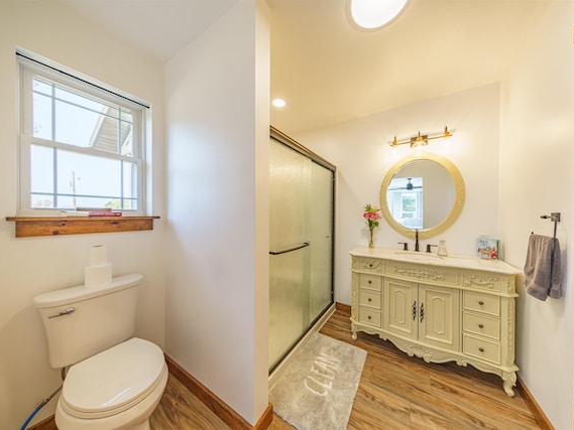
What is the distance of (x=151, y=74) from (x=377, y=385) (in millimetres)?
2868

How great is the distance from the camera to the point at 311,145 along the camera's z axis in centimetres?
272

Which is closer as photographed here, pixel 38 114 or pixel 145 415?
pixel 145 415

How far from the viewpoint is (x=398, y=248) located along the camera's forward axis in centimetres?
208

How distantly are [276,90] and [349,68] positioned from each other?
26.6 inches

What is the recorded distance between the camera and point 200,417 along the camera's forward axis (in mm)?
1268

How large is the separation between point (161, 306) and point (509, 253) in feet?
9.19

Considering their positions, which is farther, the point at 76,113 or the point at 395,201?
the point at 395,201

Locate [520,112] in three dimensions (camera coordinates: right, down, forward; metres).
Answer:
(1.68, -0.74, 1.33)

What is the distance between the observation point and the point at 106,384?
100 centimetres

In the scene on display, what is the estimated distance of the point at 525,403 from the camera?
1.18 meters

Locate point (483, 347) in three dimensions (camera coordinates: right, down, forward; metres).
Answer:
(1.41, 0.95, 1.34)

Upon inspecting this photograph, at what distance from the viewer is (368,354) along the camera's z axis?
1.70 meters

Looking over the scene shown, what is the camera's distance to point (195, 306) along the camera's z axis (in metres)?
1.44

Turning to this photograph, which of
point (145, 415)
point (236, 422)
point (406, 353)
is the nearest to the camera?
point (145, 415)

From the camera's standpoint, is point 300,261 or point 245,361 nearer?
point 245,361

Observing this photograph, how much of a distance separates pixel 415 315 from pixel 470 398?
1.77 feet

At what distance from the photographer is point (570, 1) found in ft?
2.92

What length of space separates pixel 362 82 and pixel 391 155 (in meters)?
0.82

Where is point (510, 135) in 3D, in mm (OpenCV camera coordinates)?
(1788, -635, 1473)

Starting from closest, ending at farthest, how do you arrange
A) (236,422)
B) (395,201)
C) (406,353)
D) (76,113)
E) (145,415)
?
(145,415), (236,422), (76,113), (406,353), (395,201)

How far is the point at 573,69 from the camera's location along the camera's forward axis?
2.84 ft

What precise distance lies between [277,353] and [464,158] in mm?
2384
